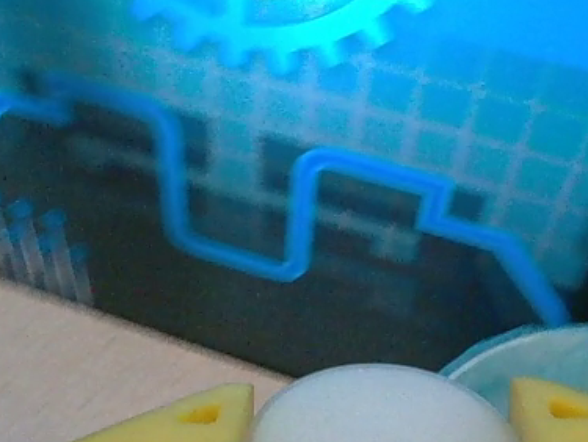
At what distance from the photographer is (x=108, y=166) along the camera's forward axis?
1.816 ft

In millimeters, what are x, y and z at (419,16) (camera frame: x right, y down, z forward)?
(77, -125, 363)

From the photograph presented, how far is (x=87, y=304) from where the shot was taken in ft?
2.302

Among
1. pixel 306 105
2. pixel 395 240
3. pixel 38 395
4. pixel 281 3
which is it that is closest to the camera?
pixel 281 3

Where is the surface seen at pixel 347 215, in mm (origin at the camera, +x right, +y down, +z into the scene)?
(43, -5, 485)

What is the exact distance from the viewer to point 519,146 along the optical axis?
1.277ft

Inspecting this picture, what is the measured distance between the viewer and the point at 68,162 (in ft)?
1.867

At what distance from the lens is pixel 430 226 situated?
0.460 metres

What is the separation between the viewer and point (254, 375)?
0.650 metres

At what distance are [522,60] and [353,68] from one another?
11.0 cm

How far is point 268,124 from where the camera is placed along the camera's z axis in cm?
45.9

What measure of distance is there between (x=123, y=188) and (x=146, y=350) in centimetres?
19.4

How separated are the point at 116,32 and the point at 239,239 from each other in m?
0.195

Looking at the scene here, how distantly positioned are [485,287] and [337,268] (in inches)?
4.91

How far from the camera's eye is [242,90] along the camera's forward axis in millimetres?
448

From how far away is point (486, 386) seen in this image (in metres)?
0.307

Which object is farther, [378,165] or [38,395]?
[38,395]

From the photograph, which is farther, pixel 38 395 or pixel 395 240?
pixel 38 395

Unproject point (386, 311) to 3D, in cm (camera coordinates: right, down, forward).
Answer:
(8.2, 7.8, 53.6)

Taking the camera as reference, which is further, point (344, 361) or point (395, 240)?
point (344, 361)

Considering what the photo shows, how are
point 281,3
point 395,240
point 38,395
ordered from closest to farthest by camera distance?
point 281,3, point 395,240, point 38,395

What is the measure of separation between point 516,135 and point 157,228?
33.6 centimetres

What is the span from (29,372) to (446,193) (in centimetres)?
45.5
